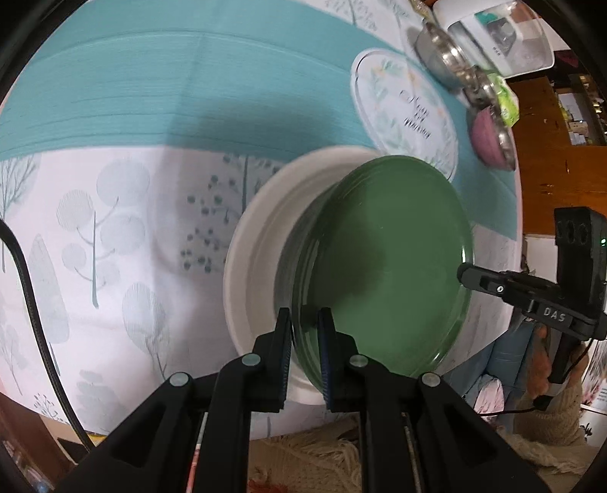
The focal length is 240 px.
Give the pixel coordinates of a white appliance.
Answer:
(502, 36)

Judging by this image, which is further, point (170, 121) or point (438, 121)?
point (438, 121)

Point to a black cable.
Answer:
(29, 288)

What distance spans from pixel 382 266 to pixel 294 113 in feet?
0.448

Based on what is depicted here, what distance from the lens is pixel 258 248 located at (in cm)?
15.4

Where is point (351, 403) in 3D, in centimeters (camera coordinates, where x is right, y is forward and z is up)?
(1.5, 6.0, -4.8)

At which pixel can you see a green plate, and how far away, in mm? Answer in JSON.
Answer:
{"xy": [384, 269], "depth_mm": 150}

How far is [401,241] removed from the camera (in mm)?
155

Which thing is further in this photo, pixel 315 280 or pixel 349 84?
pixel 349 84

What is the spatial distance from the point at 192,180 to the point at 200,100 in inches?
2.53

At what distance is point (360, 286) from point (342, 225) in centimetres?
4.1

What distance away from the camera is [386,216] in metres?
0.147

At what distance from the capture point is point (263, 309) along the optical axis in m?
0.160

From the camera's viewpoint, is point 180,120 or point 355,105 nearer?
point 180,120

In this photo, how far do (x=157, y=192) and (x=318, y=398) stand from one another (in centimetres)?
21.3

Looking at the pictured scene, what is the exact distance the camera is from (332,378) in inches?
2.65

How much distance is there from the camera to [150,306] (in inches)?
5.28

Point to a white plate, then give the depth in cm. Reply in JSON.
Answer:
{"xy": [253, 265], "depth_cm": 15.5}

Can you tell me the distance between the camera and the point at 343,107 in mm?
190

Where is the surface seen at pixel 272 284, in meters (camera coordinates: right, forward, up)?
(-0.022, 0.161, -0.026)

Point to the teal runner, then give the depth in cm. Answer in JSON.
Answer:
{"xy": [170, 74], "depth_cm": 12.3}

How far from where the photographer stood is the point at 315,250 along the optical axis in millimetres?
112
